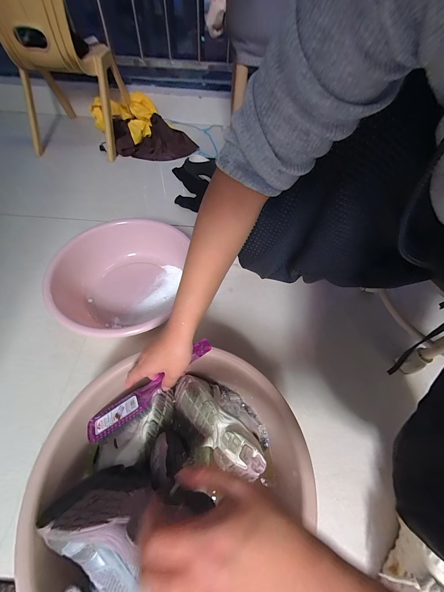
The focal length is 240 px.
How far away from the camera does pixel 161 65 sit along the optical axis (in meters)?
1.153

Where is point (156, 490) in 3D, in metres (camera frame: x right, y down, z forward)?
(-0.084, 0.252, 0.316)

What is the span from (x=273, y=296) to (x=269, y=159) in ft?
1.429

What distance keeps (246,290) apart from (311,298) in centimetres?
17.0

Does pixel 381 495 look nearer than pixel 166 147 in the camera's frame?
Yes

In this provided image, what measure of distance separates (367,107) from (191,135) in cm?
122.8

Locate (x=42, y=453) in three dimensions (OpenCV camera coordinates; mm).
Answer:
(-248, 218, 338)

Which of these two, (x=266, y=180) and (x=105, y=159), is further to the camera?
(x=105, y=159)

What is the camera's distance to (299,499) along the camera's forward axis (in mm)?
367

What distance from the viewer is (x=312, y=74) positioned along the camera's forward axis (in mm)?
193

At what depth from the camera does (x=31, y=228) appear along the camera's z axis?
0.792m

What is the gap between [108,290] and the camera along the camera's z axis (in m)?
0.636

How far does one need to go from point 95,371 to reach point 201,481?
1.339 ft

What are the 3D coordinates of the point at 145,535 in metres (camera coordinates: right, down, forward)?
(-0.058, 0.181, 0.185)

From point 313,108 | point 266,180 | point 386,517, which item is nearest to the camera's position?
point 313,108

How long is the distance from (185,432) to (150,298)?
33.5 centimetres

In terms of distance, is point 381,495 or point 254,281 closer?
point 381,495

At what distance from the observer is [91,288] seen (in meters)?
0.619

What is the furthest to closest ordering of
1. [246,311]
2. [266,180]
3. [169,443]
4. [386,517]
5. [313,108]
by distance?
[246,311] > [386,517] > [169,443] > [266,180] > [313,108]

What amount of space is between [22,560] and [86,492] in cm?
8.4

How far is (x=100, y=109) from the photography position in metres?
1.066

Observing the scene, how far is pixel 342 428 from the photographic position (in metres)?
0.494

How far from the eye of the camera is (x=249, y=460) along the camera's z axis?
0.386 meters
